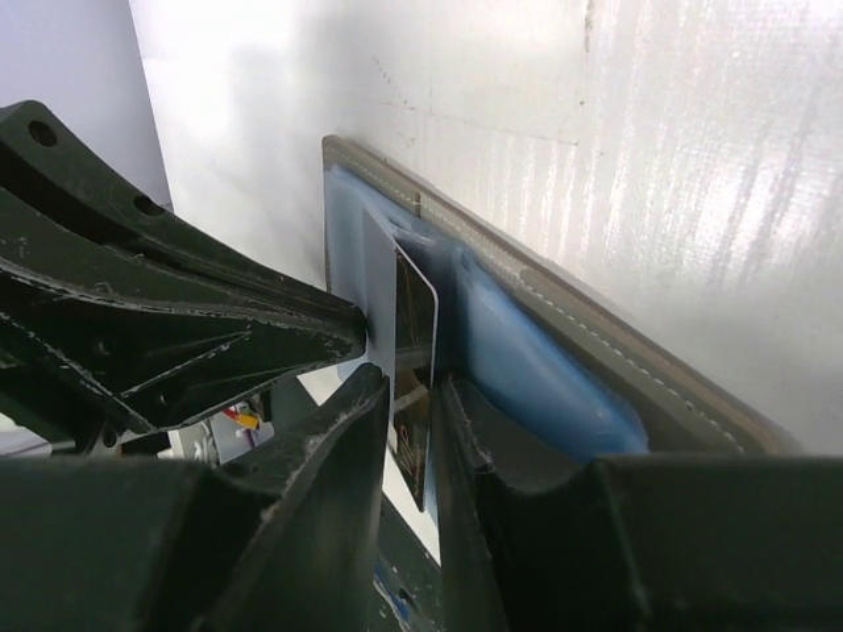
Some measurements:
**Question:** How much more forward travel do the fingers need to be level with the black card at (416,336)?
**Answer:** 0.009 metres.

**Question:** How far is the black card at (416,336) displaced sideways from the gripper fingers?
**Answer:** 0.003 metres to the right.

